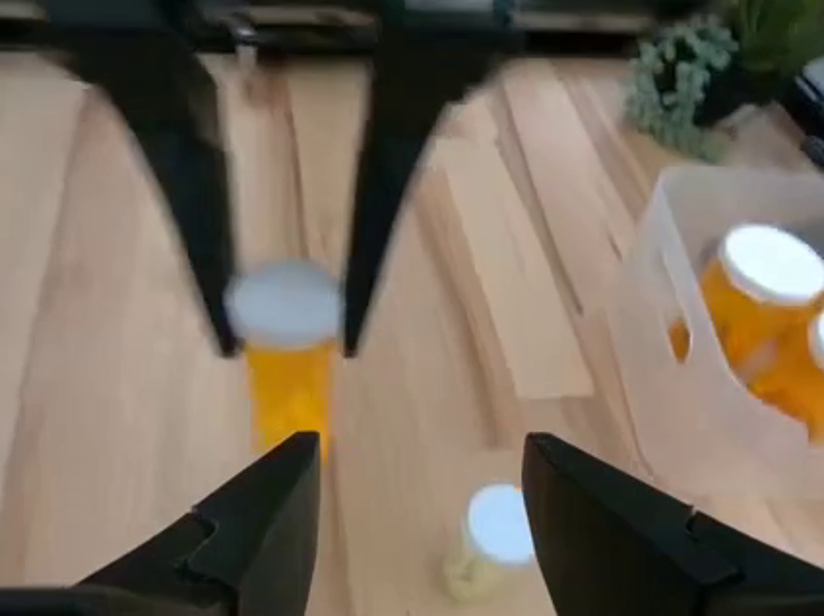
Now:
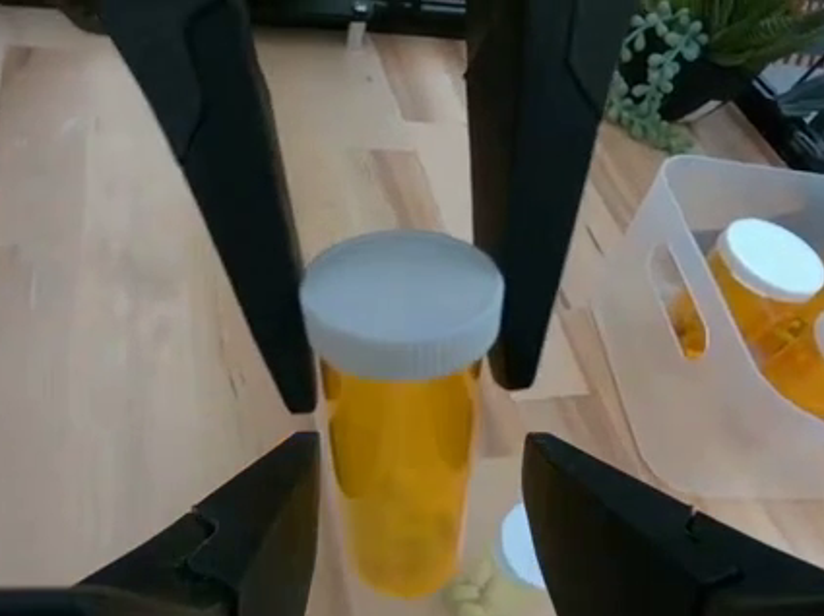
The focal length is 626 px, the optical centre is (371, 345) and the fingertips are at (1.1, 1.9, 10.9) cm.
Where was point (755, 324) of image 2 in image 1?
[752, 327]
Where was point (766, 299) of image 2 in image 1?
[764, 303]
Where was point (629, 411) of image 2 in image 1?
[632, 411]
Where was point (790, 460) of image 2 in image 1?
[777, 459]
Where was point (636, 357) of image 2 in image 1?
[641, 359]
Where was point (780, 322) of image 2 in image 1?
[776, 326]
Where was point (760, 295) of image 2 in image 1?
[758, 299]
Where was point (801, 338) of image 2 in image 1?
[796, 341]
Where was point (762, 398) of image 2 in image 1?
[734, 397]
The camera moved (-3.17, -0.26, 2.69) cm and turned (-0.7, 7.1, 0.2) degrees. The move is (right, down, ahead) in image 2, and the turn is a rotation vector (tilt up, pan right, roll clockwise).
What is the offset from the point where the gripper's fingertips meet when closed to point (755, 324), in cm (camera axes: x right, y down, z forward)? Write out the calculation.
Match in image 1: (752, 327)
Lens distortion: small
Without the rotation = (752, 327) rotated by (0.7, -7.1, -0.2) degrees = (653, 320)
Shift in x = 653 − 755 = -102 px
Pixels from centre = 653 − 371 = 282 px
Depth = (focal length × move right − pixels from centre × move ahead) ÷ shift = (626 × (-3.17) − 282 × 2.69) ÷ (-102) = (-1984.42 − 758.58) ÷ (-102) = -2743 ÷ (-102) = 26.9 cm
Right of the camera ≈ 16.7 cm
Down from the camera ≈ -0.9 cm
Offset = (right, down, depth) − fingertips = (16.7, -0.9, 26.9) − (1.1, 1.9, 10.9) = (15.6, -2.8, 16.0) cm
Would the fingertips close on that exact spot? no
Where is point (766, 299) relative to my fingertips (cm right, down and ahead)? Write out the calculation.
Match in image 1: (764, 303)
Lens distortion: small
Without the rotation = (764, 303) rotated by (0.7, -7.1, -0.2) degrees = (663, 297)
Shift in x = 663 − 766 = -103 px
Pixels from centre = 663 − 371 = 292 px
Depth = (focal length × move right − pixels from centre × move ahead) ÷ shift = (626 × (-3.17) − 292 × 2.69) ÷ (-103) = (-1984.42 − 785.48) ÷ (-103) = -2769.9 ÷ (-103) = 26.9 cm
Right of the camera ≈ 17.2 cm
Down from the camera ≈ -2.0 cm
Offset = (right, down, depth) − fingertips = (17.2, -2.0, 26.9) − (1.1, 1.9, 10.9) = (16.1, -3.9, 16.0) cm
Would the fingertips close on that exact spot? no
